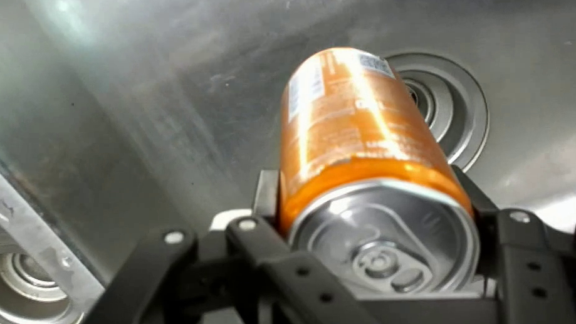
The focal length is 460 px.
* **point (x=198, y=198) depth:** 14.2 inches.
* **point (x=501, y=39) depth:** 12.0 inches.
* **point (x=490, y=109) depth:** 13.0 inches.
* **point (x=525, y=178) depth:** 13.9 inches.
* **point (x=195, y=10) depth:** 11.6 inches.
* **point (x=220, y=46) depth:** 12.1 inches.
